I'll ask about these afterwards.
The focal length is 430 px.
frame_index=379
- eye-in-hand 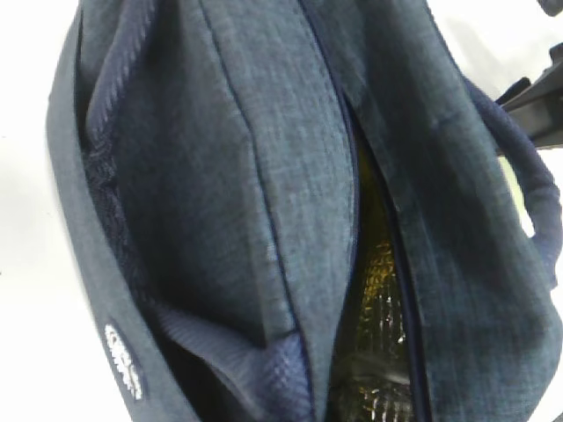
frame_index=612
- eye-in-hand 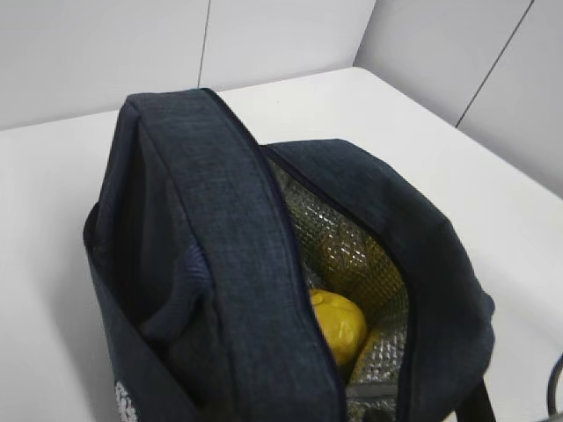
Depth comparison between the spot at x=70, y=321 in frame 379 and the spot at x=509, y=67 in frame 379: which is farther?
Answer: spot at x=509, y=67 in frame 379
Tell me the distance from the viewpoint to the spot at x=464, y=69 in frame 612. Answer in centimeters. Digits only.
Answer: 64.5
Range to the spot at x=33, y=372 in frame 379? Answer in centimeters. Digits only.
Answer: 25.8
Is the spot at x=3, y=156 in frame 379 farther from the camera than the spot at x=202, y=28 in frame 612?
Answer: no
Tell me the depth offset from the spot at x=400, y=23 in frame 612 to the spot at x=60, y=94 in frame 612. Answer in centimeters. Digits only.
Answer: -25.4
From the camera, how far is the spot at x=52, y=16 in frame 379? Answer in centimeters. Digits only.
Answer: 27.9
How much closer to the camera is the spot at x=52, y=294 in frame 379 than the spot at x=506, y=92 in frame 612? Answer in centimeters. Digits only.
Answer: 35.1
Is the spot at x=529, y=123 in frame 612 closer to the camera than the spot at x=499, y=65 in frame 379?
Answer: no
